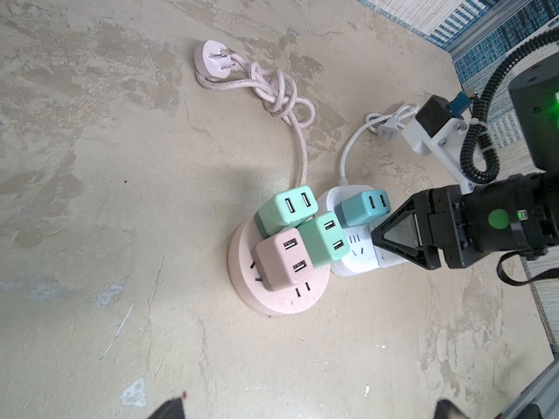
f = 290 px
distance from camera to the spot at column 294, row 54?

0.418 meters

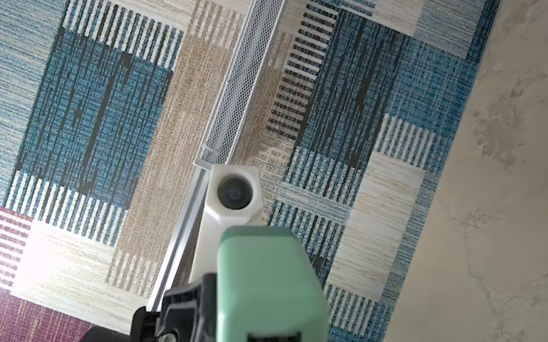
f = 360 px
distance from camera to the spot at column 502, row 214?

0.448 meters

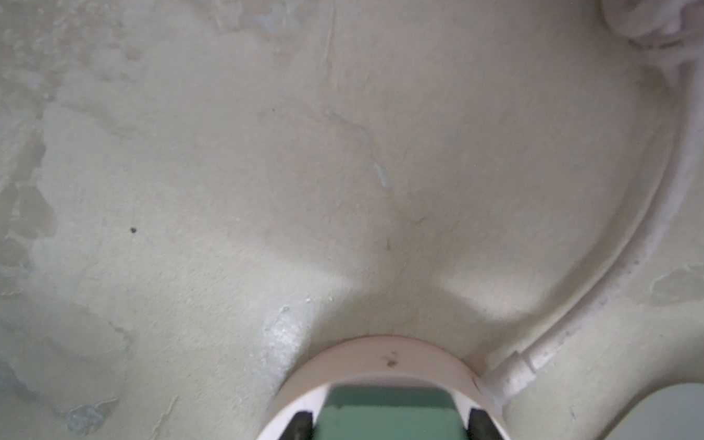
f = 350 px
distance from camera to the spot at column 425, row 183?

0.121 meters

